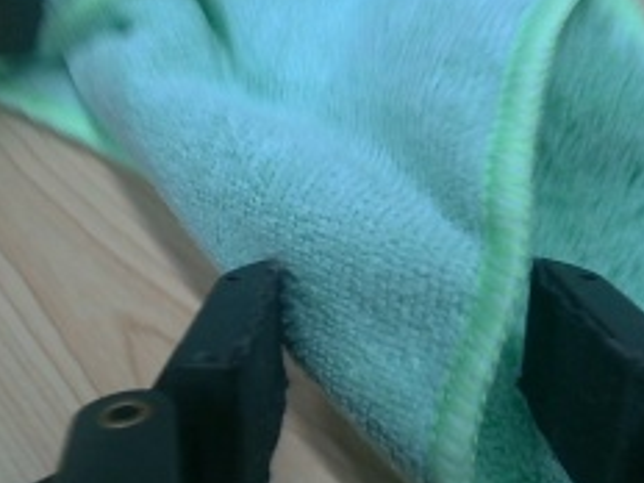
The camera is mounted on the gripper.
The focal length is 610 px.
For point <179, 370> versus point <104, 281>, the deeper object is point <104, 281>.
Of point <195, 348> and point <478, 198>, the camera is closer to point <195, 348>.
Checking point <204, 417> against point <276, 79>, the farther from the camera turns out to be point <276, 79>.
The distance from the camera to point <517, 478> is 84 millimetres.
